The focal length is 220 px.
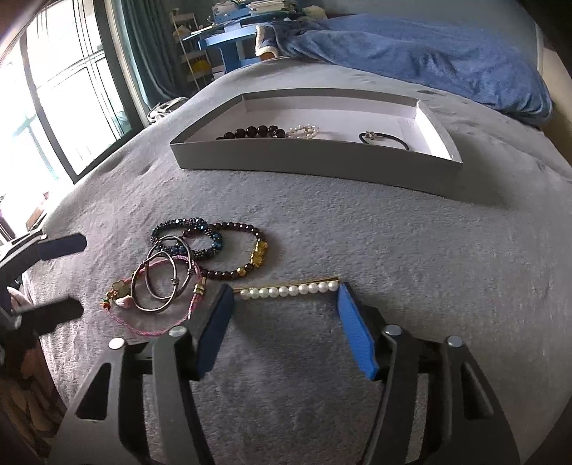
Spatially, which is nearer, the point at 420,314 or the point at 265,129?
the point at 420,314

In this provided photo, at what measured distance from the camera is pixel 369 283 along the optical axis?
11.8 cm

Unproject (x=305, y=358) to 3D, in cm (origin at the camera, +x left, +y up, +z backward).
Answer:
(-1.1, -6.0, -9.5)

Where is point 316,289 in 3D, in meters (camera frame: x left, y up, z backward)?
(-0.018, -0.030, -0.117)

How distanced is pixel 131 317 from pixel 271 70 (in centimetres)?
80.6

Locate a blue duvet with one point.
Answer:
(429, 54)

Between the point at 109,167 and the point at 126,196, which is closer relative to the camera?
the point at 126,196

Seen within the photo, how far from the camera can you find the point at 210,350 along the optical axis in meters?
0.078

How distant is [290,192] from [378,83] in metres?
0.510

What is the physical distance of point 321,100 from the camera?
29.1 centimetres

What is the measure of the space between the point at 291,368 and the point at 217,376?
3.8 centimetres

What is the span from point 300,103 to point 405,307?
12.62 inches

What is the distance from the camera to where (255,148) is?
182mm

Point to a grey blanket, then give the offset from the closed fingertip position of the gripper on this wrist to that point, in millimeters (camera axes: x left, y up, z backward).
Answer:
[393,250], offset (-70, 26, 0)

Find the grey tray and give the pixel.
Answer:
(315, 168)

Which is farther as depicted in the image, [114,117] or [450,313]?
[114,117]

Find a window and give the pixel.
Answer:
(70,100)

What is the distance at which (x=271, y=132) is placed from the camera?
245mm

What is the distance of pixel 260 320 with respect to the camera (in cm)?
11.2

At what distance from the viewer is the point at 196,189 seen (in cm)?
20.4

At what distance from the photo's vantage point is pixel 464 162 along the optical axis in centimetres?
18.7
